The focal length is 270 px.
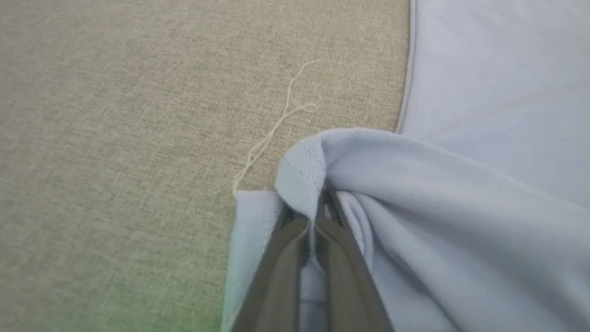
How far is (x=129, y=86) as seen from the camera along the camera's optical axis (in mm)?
125

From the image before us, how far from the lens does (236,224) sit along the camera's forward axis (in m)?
0.091

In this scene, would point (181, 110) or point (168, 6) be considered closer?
point (181, 110)

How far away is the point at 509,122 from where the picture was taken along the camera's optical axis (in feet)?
0.395

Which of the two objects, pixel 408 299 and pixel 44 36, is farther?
pixel 44 36

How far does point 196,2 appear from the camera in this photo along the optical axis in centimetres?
16.6

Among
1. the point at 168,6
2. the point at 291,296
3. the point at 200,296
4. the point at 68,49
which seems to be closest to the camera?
the point at 291,296

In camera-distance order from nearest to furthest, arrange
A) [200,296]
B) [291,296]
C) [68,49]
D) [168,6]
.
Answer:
[291,296] < [200,296] < [68,49] < [168,6]

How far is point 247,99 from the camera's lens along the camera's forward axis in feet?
0.398

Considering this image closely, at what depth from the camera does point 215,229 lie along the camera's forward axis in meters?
0.093

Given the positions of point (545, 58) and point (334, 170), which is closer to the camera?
point (334, 170)

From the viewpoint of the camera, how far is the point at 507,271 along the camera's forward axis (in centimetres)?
8.6

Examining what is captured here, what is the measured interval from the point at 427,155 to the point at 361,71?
5.7 cm

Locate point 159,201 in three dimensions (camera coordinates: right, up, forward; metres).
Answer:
(-0.048, -0.013, 0.097)

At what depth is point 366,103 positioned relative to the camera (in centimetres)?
12.5

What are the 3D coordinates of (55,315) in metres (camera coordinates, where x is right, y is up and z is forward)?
(-0.073, -0.046, 0.079)

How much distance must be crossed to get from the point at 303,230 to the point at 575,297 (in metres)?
0.091

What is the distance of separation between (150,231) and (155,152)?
0.105ft

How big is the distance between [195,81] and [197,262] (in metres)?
0.082

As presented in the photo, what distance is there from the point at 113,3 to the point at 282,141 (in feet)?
0.503

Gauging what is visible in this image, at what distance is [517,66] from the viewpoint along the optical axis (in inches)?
5.67

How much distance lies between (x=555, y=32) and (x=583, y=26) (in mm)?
30

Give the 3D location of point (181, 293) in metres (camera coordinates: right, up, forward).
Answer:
(-0.035, -0.040, 0.084)
